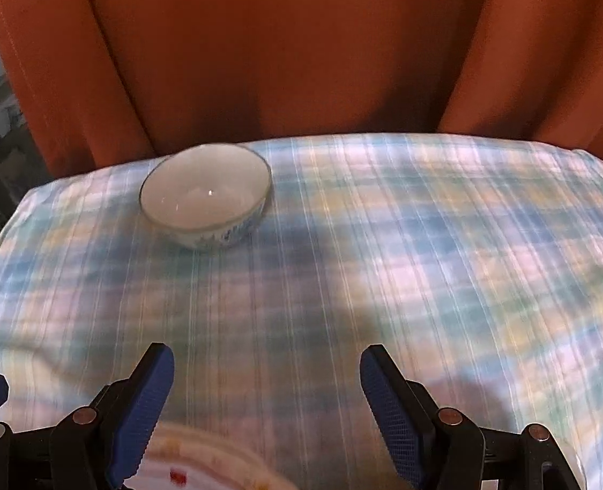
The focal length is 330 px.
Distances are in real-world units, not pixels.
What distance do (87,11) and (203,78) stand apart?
16.6cm

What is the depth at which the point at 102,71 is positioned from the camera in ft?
0.955

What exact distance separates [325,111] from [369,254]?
0.716 ft

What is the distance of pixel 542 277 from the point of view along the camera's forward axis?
0.312m

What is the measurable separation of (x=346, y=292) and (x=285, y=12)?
0.996 ft

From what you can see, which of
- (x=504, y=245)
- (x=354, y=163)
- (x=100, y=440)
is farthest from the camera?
(x=354, y=163)

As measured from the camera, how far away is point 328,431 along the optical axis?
0.220 metres

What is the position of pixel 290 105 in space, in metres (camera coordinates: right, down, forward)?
(-0.011, -0.185, 0.411)

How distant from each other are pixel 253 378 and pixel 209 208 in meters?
0.180

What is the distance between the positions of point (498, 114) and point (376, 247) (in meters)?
0.347

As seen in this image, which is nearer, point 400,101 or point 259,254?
point 259,254

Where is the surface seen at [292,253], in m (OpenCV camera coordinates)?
(-0.009, 0.008, 0.323)

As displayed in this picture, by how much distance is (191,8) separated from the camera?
27.0cm

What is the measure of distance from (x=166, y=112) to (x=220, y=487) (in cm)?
40.4

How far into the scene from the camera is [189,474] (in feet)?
0.511

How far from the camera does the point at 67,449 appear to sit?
0.172 ft

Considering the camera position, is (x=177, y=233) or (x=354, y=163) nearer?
(x=177, y=233)

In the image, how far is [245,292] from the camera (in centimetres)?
29.4

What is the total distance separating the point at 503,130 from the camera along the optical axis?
0.470m

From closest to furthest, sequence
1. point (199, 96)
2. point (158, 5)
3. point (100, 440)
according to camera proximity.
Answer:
point (100, 440)
point (158, 5)
point (199, 96)

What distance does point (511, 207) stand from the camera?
37.9cm

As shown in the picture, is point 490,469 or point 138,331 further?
point 138,331

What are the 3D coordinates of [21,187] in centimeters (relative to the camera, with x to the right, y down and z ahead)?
(-139.5, -32.1, 121.0)
